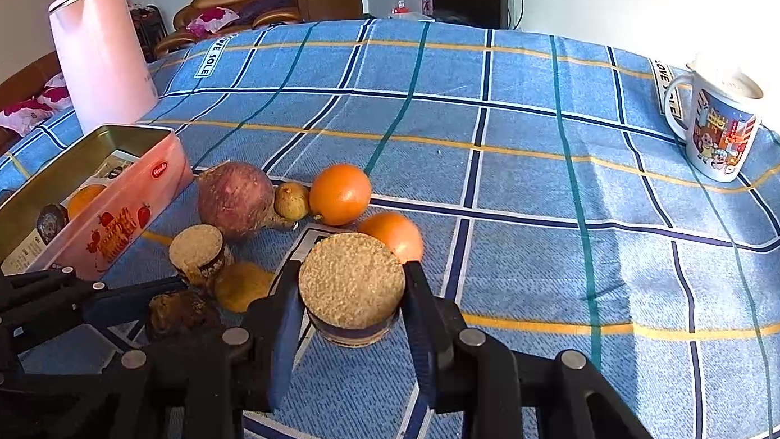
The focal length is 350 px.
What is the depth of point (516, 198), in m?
0.214
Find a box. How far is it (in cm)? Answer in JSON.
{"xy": [94, 236], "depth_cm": 18.7}
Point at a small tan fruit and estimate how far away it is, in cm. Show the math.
Pixel: (291, 198)
Edges: (292, 182), (292, 221)
Size in the image = 221 − 182 = 39 px
Physical size ≈ 2.4 cm
Depth = focal length × physical size ÷ size in the image = 350 × 2.4 ÷ 39 = 21.5 cm
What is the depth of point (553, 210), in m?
0.198
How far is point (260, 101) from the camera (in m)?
0.387
